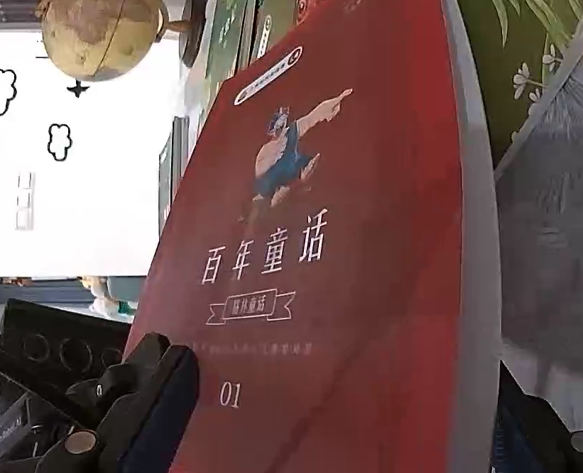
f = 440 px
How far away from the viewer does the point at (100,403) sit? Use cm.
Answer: 16.0 cm.
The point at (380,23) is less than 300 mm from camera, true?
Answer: Yes.
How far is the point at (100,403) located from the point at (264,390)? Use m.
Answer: 0.088 m.
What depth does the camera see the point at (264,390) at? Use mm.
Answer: 117 mm.
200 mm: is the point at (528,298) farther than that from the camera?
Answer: No.
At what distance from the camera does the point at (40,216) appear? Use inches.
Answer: 66.8 in.
